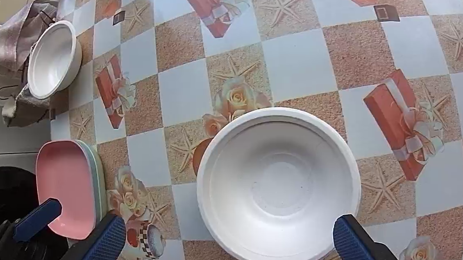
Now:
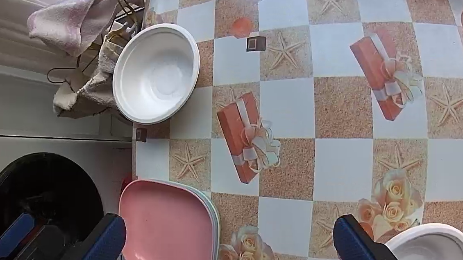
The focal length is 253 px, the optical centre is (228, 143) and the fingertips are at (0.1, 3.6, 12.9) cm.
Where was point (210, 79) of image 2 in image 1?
[91, 55]
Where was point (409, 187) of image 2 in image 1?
[251, 91]
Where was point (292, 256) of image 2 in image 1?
[159, 187]
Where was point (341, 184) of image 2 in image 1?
[183, 105]
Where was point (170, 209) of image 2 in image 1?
[72, 169]
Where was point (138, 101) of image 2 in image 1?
[45, 85]
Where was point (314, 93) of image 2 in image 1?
[155, 38]
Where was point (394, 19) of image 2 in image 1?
out of view
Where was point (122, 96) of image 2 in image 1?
[34, 83]
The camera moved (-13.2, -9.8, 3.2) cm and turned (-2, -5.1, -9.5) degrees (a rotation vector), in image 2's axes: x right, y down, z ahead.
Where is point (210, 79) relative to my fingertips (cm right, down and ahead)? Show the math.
Same point in image 1: (91, 55)
Lens distortion: too large to triangulate
Depth ≈ 31.0 cm
Right of the camera ≈ -2.2 cm
Down from the camera ≈ -8.1 cm
Offset = (right, down, depth) - fingertips = (-2.2, -8.1, 31.0) - (0.1, 3.6, 12.9) = (-2.3, -11.7, 18.1) cm
Between the fingers? no
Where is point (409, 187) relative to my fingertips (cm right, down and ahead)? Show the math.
Same point in image 1: (251, 91)
Lens distortion: too large to triangulate
Depth ≈ 20.7 cm
Right of the camera ≈ 18.5 cm
Down from the camera ≈ 4.5 cm
Offset = (right, down, depth) - fingertips = (18.5, 4.5, 20.7) - (0.1, 3.6, 12.9) = (18.4, 0.9, 7.8) cm
Between the fingers? no
